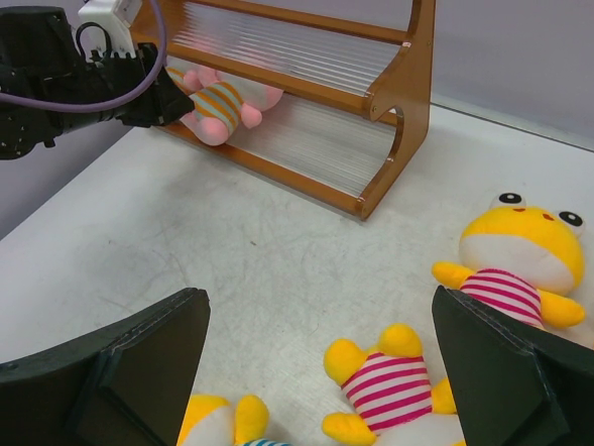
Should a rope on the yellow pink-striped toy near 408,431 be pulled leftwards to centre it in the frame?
Yes.

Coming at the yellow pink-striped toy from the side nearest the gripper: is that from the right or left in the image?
Left.

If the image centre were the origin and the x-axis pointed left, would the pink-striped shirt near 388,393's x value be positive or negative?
Negative.

